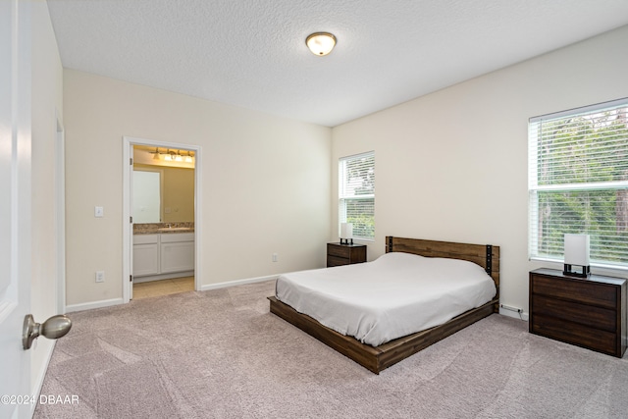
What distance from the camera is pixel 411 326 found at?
7.88 feet

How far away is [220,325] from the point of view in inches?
120

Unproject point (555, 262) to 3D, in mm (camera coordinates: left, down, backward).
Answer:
(-2375, 520, -2979)

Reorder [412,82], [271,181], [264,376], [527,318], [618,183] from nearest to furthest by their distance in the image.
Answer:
1. [264,376]
2. [618,183]
3. [527,318]
4. [412,82]
5. [271,181]

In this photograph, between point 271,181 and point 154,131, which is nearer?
point 154,131

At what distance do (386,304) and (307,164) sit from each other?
352cm

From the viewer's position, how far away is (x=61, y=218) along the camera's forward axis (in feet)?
10.5

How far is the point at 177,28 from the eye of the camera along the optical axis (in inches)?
105

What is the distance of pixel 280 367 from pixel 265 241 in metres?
2.83

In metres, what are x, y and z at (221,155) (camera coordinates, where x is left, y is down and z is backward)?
(1.37, -0.80, -4.48)

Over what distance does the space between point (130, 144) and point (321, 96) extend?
256 cm

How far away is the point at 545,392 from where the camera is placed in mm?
1916

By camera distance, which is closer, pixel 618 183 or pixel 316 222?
pixel 618 183

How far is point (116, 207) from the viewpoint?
3.69 m

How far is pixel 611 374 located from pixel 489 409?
114 centimetres

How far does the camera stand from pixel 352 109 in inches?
187

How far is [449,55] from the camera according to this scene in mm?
3098

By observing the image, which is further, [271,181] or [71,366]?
[271,181]

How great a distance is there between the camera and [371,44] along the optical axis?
2.90 metres

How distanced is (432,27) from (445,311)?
8.19ft

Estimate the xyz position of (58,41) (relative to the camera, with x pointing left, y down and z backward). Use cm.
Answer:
(243, -160, -288)

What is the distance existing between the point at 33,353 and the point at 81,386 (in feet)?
1.19

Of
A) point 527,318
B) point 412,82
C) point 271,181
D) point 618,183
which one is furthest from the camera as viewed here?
point 271,181
